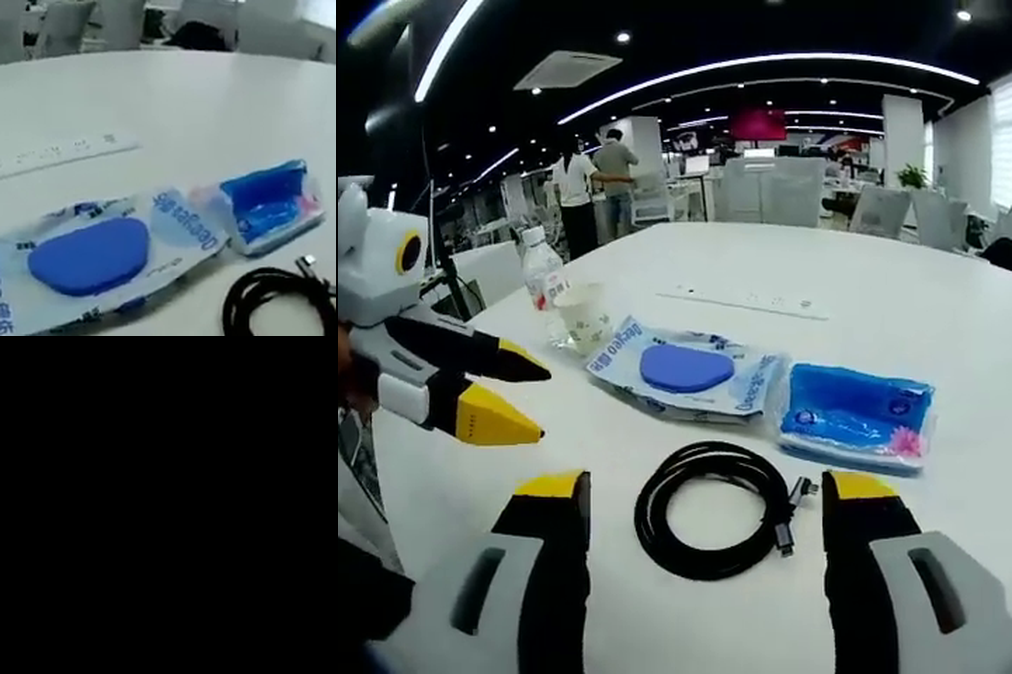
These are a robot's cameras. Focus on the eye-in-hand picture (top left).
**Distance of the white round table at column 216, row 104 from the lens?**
58.4 cm.

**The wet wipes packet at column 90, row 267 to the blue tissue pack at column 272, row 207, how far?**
19.9 cm.

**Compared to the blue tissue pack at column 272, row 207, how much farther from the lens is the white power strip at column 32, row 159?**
8.2 cm.

